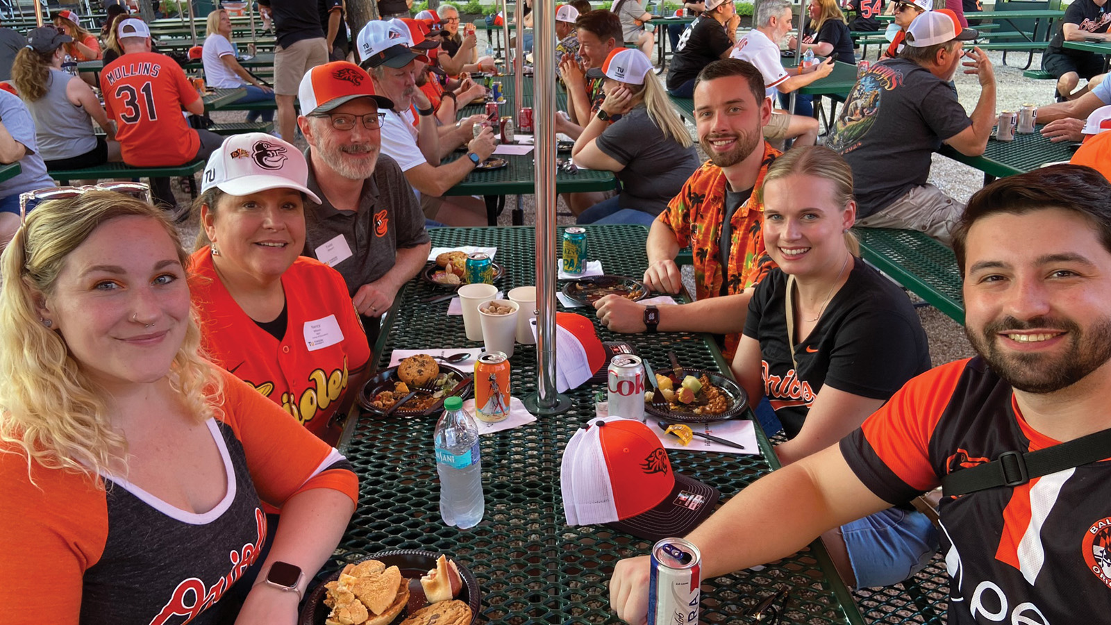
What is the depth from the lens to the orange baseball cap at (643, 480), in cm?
160.5
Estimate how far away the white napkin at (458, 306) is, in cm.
285.2
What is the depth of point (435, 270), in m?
3.06
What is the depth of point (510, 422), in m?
2.06
